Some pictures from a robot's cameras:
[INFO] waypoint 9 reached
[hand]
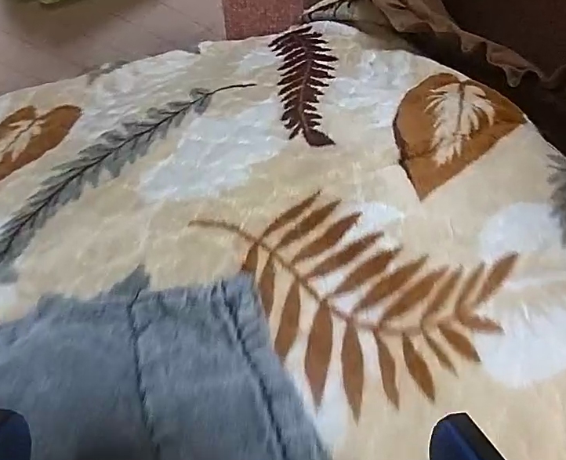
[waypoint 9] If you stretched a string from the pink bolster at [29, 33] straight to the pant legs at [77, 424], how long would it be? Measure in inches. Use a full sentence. distance from the pink bolster at [29, 33] to the pant legs at [77, 424] is roughly 16.3 inches
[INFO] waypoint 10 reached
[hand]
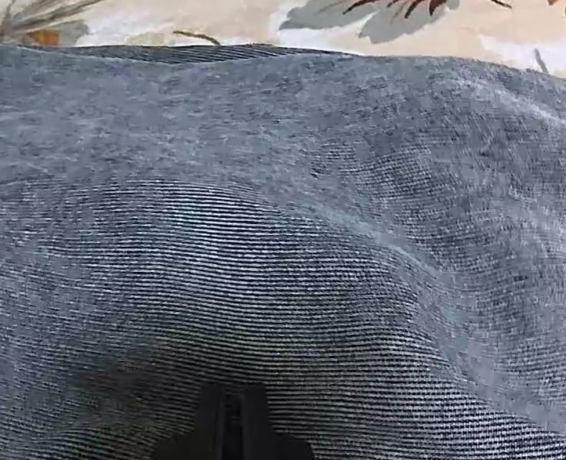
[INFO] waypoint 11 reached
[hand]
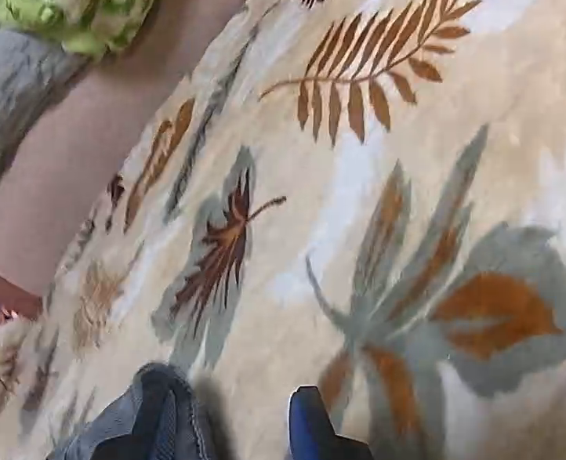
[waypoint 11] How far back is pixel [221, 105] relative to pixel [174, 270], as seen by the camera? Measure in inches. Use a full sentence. Pixel [221, 105] sits deeper in the scene than pixel [174, 270], by 3.3 inches.
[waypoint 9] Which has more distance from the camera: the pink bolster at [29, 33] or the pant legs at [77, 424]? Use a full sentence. Of the pant legs at [77, 424] and the pink bolster at [29, 33], the one with the larger depth is the pink bolster.
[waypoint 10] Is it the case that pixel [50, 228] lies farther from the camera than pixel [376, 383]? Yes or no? yes
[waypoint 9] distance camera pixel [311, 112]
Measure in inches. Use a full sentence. Measured from the camera, pixel [311, 112] is 15.1 inches away.
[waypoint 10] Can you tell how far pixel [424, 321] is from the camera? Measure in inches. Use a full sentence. The image puts pixel [424, 321] at a depth of 4.6 inches.
